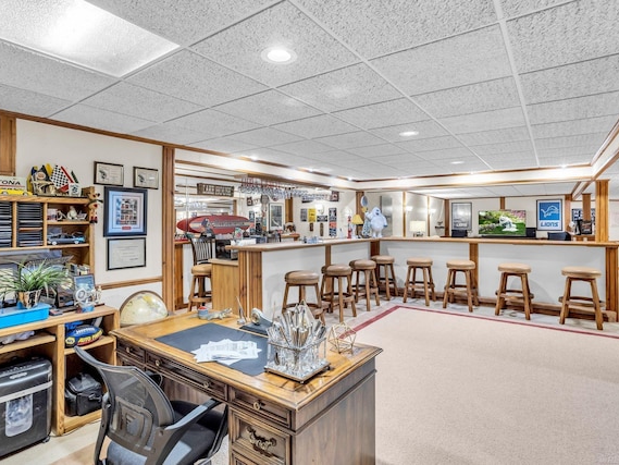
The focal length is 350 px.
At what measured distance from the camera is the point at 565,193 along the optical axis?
1001 cm

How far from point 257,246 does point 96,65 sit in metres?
2.51

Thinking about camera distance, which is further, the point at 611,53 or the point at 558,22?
the point at 611,53

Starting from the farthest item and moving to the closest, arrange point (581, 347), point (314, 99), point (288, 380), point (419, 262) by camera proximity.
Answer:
point (419, 262) → point (581, 347) → point (314, 99) → point (288, 380)

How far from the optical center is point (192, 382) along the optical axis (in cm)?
154

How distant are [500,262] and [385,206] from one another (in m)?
4.43

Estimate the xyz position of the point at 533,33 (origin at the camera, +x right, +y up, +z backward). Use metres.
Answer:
(1.18, 1.05, -1.83)

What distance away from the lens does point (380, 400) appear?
2.64 m

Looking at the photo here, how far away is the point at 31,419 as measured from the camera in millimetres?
2174

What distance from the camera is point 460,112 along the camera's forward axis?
317 cm

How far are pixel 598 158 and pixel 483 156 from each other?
1674 mm

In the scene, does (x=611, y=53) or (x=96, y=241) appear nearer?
(x=611, y=53)

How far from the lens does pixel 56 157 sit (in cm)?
344

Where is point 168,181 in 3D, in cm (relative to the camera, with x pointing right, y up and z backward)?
(-176, 64, -437)

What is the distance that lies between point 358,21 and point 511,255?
16.2 ft

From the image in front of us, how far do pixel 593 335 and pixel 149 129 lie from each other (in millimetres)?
5554

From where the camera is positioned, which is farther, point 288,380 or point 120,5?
point 120,5

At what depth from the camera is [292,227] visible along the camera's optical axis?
9731mm

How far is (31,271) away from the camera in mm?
2370

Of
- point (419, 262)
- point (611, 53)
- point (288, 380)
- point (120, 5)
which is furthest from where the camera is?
point (419, 262)

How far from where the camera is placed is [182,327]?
2.08 m

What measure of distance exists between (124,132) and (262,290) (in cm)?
238

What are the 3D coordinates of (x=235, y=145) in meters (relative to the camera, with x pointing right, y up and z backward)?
(-0.95, 1.12, -4.52)
